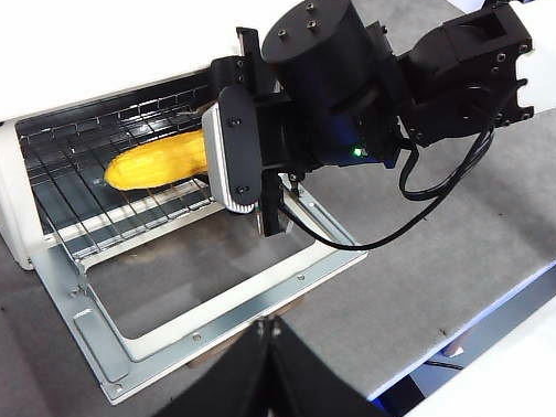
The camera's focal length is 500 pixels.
Someone facing the camera is told to glance toward the corn. With 12 o'clock straight ahead, should they glance nearer 9 o'clock or 3 o'clock?

3 o'clock.

Is the corn closer to the image's right edge than to its left edge?

No.

